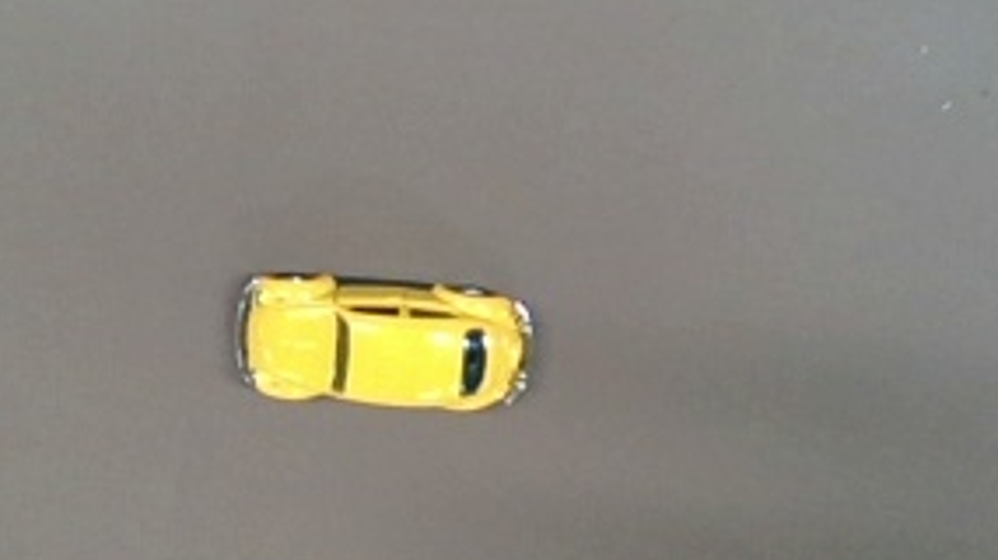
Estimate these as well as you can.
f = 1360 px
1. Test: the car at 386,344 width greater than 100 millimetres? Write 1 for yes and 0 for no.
0
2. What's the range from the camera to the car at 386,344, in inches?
Somewhere near 19.7 inches.
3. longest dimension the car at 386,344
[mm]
Around 112 millimetres long.
